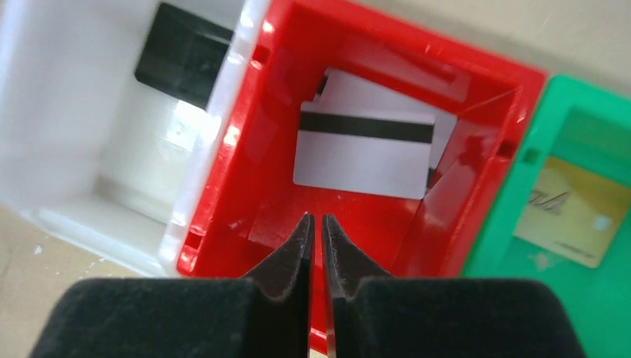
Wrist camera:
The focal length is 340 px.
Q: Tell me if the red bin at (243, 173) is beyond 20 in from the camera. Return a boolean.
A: false
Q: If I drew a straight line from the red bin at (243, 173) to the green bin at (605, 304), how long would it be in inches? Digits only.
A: 9.3
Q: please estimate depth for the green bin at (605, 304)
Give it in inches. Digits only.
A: 8.0
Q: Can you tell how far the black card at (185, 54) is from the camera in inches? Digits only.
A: 8.9
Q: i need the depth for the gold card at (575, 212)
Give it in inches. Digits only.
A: 8.0
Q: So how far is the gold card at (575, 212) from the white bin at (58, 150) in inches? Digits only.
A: 12.6
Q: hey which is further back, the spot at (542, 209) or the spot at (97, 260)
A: spot at (97, 260)
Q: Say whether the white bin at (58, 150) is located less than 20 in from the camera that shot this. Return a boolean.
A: true
